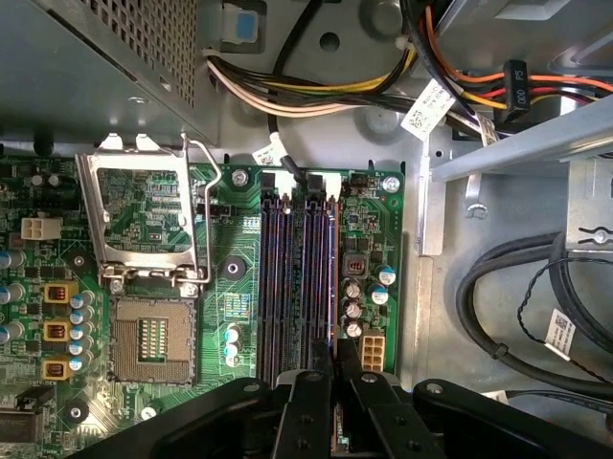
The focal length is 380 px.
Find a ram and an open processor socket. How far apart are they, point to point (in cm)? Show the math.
Ram: pixel (332, 288), depth ≈ 17.2 cm
Open processor socket: pixel (145, 335), depth ≈ 18.4 cm
Difference in the image plane ≈ 9.4 cm
Depth difference = 18.4 - 17.2 = 1.2 cm
Total distance = √(difference in the image plane² + depth difference²) = √(9.4² + 1.2²) = 9.5 cm
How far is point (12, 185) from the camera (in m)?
0.182
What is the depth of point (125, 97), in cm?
11.2
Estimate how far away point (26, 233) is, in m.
0.172
